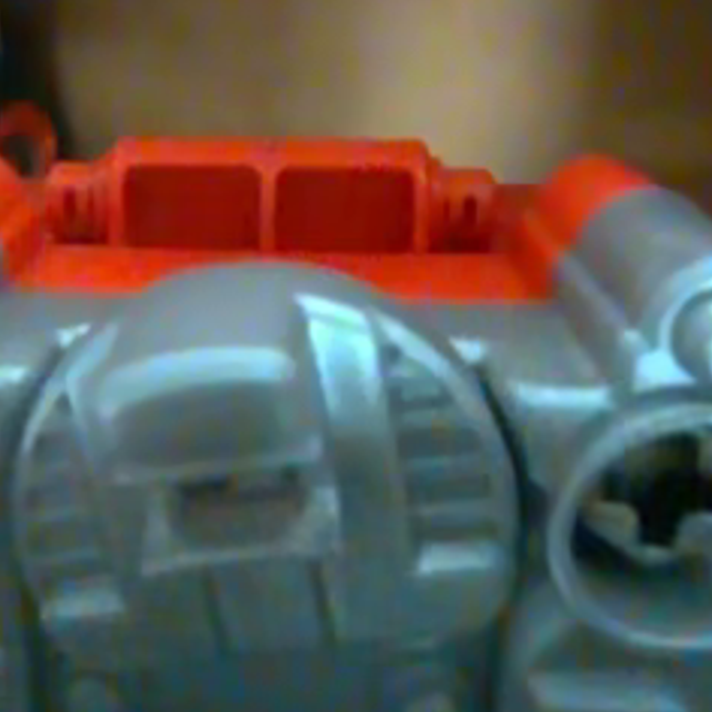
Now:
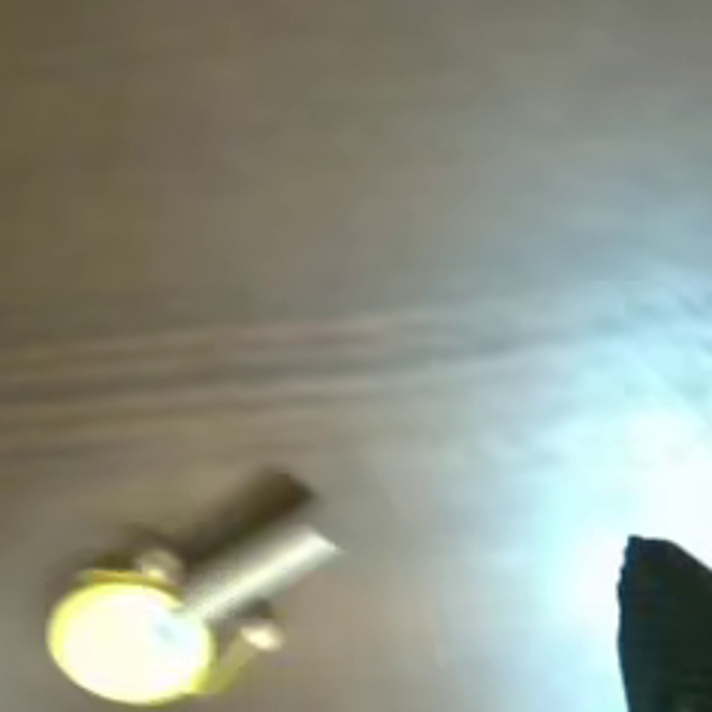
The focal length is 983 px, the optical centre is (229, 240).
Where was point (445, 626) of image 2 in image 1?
out of view
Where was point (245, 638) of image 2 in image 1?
out of view
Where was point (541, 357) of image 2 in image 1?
out of view
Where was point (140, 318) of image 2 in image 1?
out of view
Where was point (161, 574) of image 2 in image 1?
out of view
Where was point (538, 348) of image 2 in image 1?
out of view
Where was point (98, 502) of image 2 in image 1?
out of view
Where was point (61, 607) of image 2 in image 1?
out of view
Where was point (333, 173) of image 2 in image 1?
out of view
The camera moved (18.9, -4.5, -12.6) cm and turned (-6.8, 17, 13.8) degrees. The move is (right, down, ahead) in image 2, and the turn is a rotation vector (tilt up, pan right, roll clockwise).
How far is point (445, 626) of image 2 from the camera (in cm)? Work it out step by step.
In image 1: out of view, so can't triangulate
Depth ≈ 32.6 cm
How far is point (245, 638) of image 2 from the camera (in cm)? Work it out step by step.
In image 1: out of view, so can't triangulate
Depth ≈ 31.9 cm
